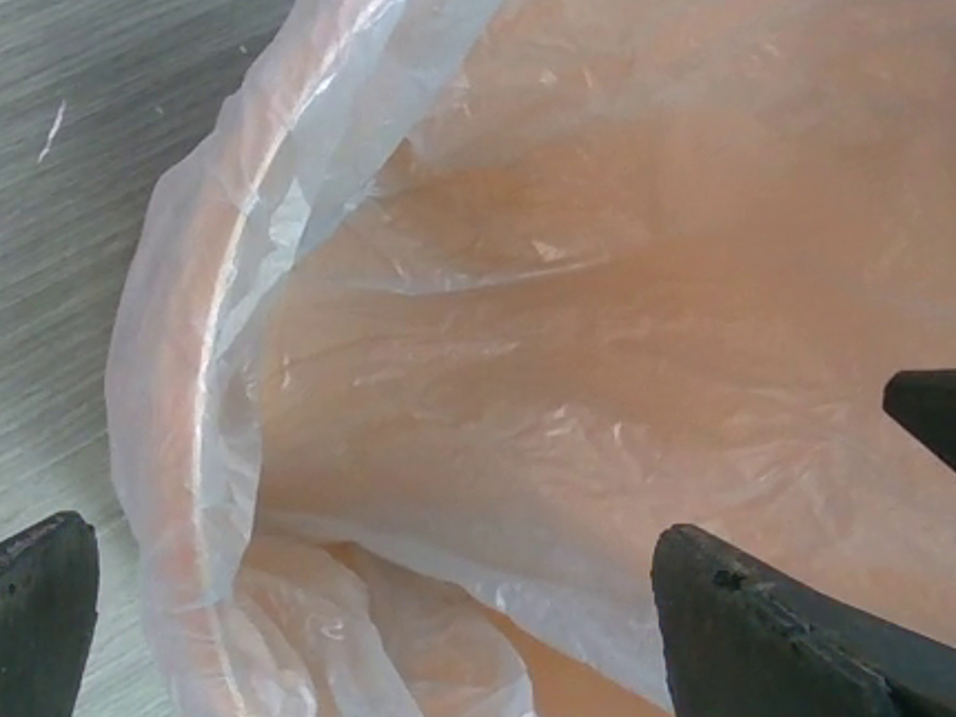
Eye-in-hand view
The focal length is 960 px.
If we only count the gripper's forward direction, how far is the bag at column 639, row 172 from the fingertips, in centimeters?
About 19.2 centimeters.
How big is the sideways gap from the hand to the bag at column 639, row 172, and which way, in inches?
3.5 inches right.
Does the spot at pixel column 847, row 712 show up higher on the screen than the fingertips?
No.
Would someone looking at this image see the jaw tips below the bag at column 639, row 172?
Yes.
